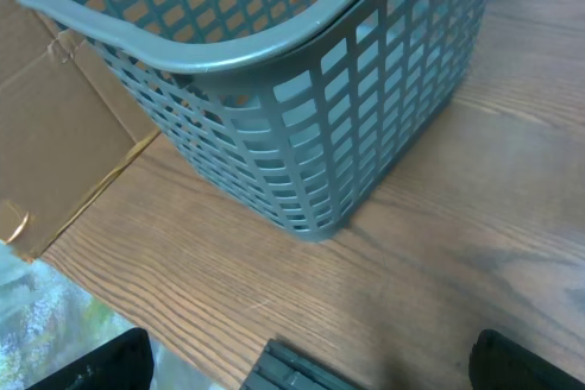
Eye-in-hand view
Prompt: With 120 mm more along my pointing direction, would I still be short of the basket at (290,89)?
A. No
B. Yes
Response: B.

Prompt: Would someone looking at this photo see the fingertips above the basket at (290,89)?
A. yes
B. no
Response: B.

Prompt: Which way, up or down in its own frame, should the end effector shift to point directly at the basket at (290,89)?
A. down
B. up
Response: B.

